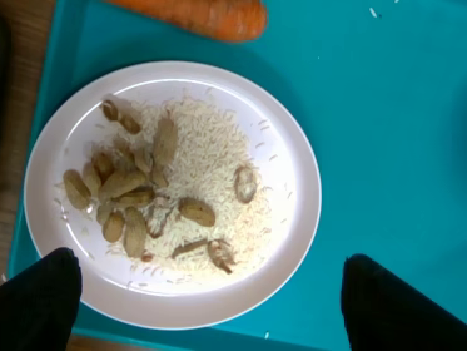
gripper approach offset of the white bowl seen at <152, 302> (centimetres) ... 13.3
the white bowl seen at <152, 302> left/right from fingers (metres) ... 0.043 to the left
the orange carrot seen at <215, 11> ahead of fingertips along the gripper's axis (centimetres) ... 15.2
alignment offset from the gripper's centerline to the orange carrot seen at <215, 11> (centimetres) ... 0.2 to the right; 3.1 up
